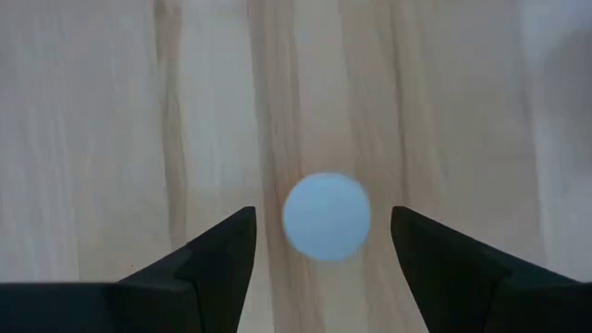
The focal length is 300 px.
The depth of the upright medicine bottle at column 326, row 215 is 90 millimetres.
The depth of pixel column 431, row 62 is 152 millimetres.
The depth of pixel column 339, row 57 is 151 millimetres.
The depth of pixel column 557, row 180 is 152 millimetres.
The depth of pixel column 104, row 271 is 146 millimetres.
The depth of pixel column 380, row 268 is 149 millimetres.
The camera depth at pixel column 467, row 124 is 151 millimetres.
The distance of the upright medicine bottle at column 326, row 215 from pixel column 467, row 124 is about 106 millimetres.
